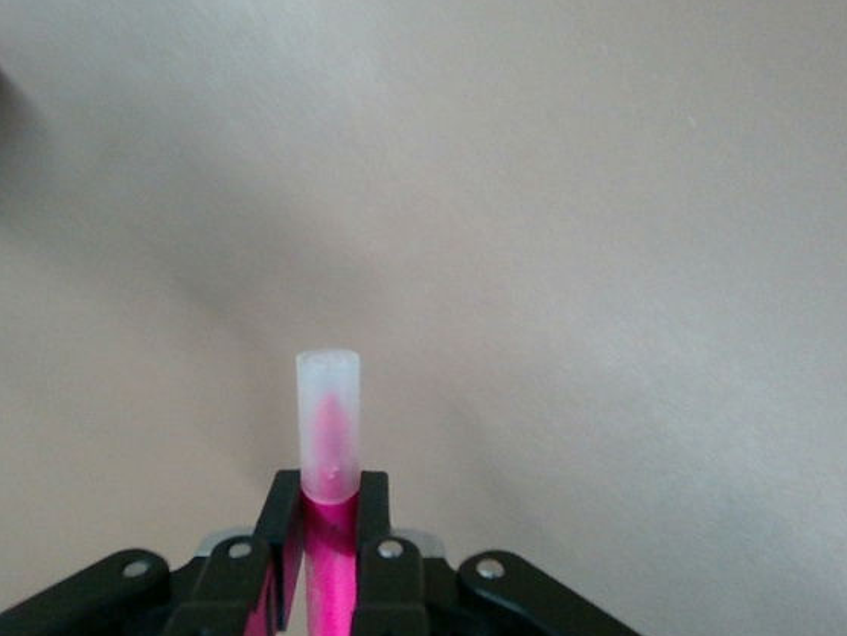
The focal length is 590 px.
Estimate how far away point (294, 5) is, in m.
0.259
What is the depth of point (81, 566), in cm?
31.0
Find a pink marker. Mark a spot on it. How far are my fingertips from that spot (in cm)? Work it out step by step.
Where the fingertips would meet: at (331, 532), depth ≈ 16.4 cm
Pink marker: at (328, 374), depth ≈ 13.5 cm
Ahead = object depth − fingertip depth = 13.5 − 16.4 = -2.9 cm
Right of the fingertips ≈ 0.1 cm
Down from the fingertips ≈ -4.7 cm
Straight-line distance = √(ahead² + right² + down²) = √((-2.9)² + 0.1² + (-4.7)²) = 5.5 cm
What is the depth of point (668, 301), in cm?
25.7
